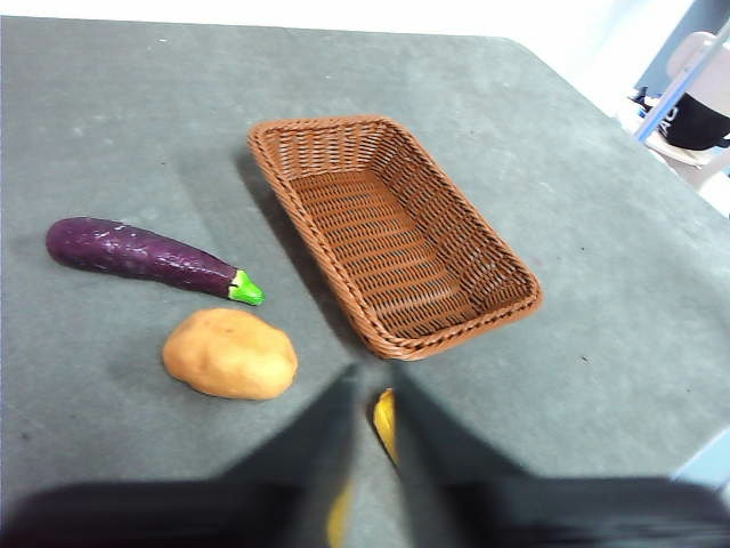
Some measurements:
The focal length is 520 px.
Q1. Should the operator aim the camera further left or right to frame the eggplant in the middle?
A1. left

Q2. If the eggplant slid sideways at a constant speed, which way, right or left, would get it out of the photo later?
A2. right

